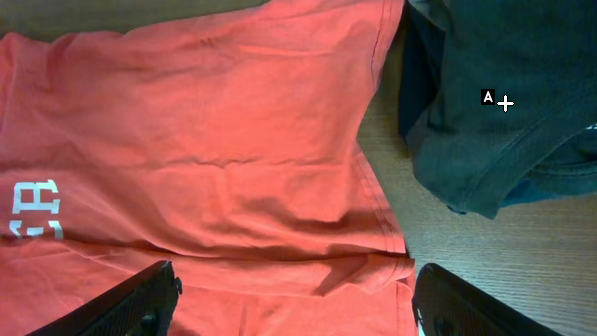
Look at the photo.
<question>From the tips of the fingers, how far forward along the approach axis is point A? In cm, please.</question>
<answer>Roughly 12.3 centimeters ahead of the tips.</answer>
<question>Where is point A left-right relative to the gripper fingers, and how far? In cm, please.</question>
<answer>Maybe 13.5 centimeters right.</answer>
